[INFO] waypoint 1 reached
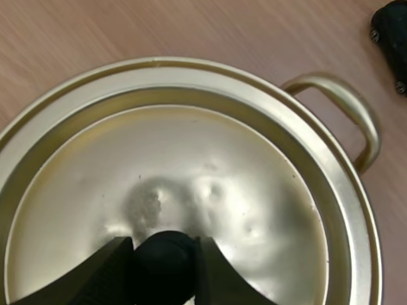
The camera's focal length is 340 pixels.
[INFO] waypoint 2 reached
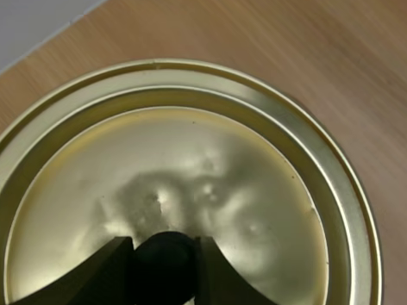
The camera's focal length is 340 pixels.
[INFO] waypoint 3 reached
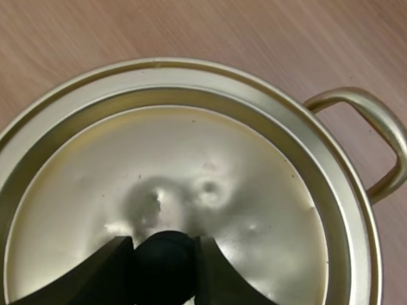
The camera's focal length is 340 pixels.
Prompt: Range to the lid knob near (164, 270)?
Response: about 11.3 centimeters

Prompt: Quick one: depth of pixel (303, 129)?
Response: about 14.5 centimeters

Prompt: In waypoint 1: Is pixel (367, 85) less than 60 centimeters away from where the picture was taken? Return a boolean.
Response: true

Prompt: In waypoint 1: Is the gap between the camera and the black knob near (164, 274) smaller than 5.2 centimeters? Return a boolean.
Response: false

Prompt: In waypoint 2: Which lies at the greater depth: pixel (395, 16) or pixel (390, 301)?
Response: pixel (395, 16)

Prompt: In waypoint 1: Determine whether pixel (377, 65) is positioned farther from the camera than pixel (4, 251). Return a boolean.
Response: true

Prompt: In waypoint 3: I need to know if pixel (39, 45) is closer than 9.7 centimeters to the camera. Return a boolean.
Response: false

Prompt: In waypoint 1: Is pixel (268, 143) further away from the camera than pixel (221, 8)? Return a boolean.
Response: false

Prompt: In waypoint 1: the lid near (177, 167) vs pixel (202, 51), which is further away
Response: pixel (202, 51)

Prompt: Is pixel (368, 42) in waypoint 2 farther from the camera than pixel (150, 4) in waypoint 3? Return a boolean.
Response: true

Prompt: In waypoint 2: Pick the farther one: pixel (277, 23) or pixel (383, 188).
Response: pixel (277, 23)

